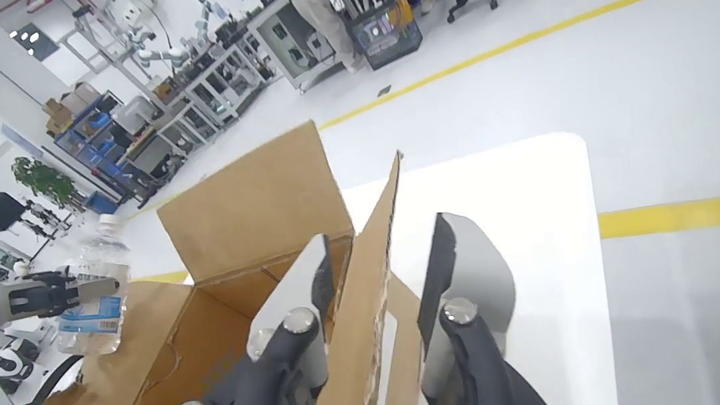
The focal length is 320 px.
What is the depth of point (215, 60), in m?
4.466
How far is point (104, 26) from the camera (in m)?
4.401
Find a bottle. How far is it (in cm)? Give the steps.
Pixel: (89, 329)
Edges: (85, 354), (107, 214)
Span in the image = sqrt((107 - 85)^2 + (354 - 214)^2) = 142 px
Real span ≈ 18.2 cm
Depth = focal length * real span / span in the image = 320 * 18.2 / 142 = 41.0 cm
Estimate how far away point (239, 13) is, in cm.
480.9
